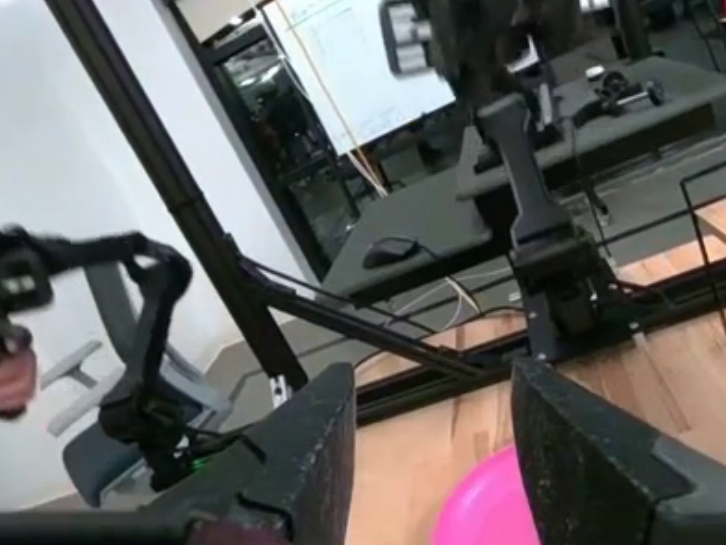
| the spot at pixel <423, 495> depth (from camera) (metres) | 0.61 |
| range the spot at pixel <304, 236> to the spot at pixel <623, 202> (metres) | 1.90 |
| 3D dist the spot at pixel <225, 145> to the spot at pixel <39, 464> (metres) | 2.02 |
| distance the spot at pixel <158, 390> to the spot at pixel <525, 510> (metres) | 0.55 |
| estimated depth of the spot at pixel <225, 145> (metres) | 3.60 |
